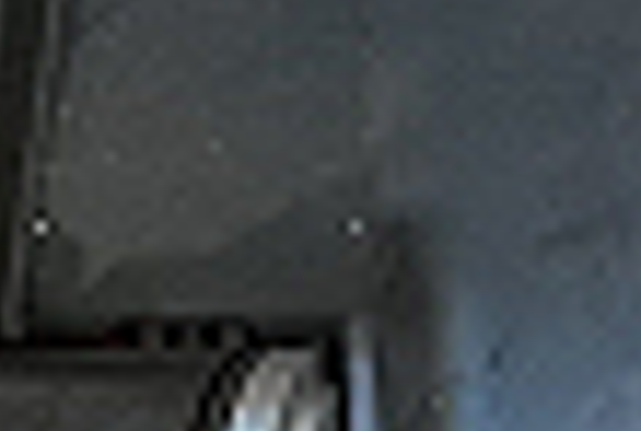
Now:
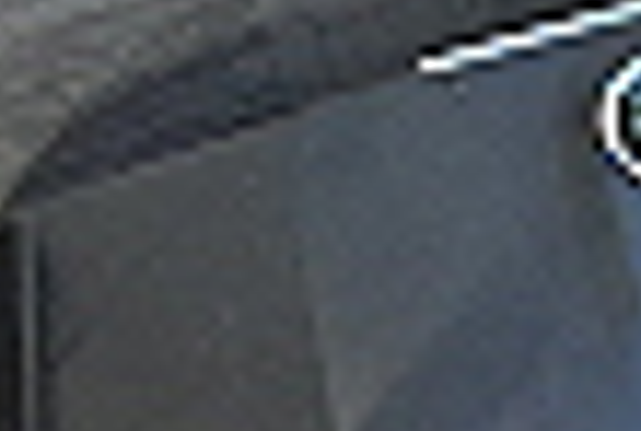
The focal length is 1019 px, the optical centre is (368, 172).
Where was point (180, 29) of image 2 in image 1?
out of view
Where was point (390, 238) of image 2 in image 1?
out of view
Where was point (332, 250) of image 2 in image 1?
out of view
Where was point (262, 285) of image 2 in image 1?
out of view
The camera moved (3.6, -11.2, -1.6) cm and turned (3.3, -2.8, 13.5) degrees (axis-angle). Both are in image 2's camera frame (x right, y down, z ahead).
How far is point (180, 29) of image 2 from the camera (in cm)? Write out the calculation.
Match in image 1: out of view, so can't triangulate
Estimated depth: about 80.0 cm
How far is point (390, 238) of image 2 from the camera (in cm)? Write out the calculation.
Match in image 1: out of view, so can't triangulate
Estimated depth: about 45.2 cm
